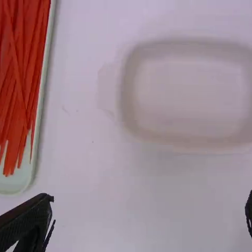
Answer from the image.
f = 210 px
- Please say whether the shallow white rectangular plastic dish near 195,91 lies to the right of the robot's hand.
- Yes
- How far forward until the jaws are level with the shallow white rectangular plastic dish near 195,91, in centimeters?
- Around 21.2 cm to go.
